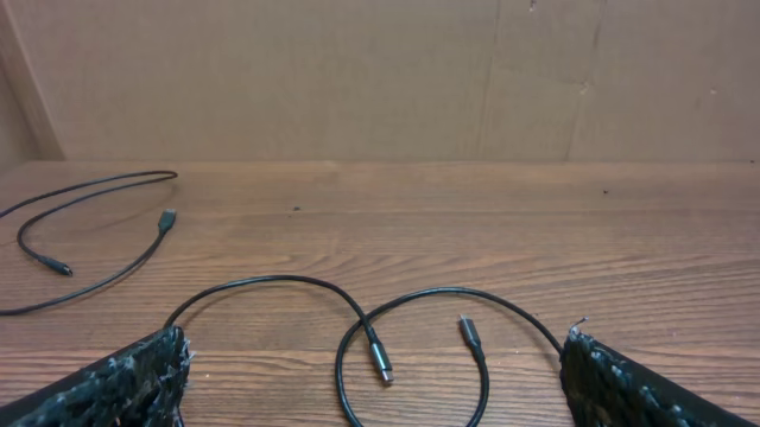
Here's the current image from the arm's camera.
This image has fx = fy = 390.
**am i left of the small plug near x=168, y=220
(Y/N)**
N

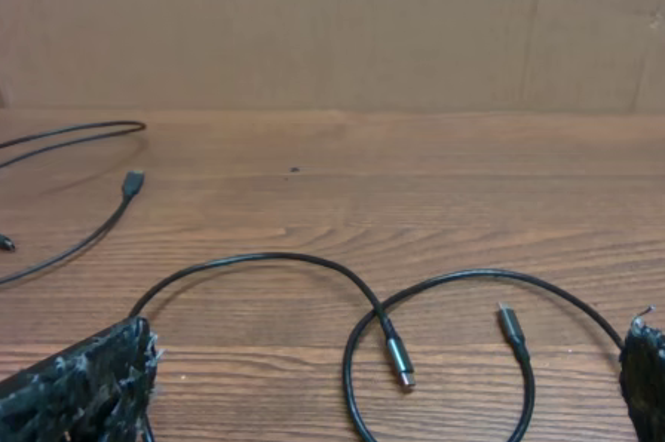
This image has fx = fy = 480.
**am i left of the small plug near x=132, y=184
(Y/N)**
N

